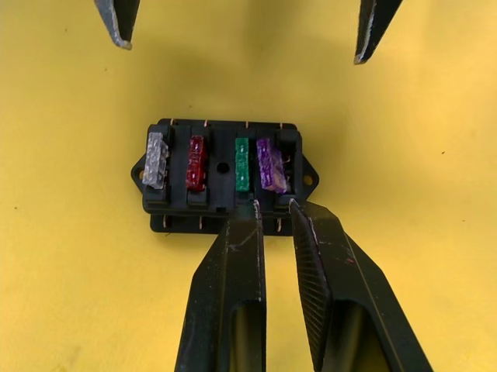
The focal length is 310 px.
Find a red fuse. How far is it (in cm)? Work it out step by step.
Location: (197, 153)
Edges: (194, 190), (198, 135)
Apparent size = √((198 − 194)² + (190 − 135)²) = 55 px
Actual size ≈ 2.3 cm
Depth = focal length × actual size ÷ apparent size = 310 × 2.3 ÷ 55 = 13.0 cm
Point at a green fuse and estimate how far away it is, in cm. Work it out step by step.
Location: (242, 174)
Edges: (242, 138), (242, 191)
Apparent size = 191 − 138 = 53 px
Actual size ≈ 2.2 cm
Depth = focal length × actual size ÷ apparent size = 310 × 2.2 ÷ 53 = 12.9 cm
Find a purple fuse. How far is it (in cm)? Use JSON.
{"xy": [273, 181], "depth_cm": 11.7}
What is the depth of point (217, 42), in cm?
14.9
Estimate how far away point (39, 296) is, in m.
0.126
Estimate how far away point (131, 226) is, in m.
0.134
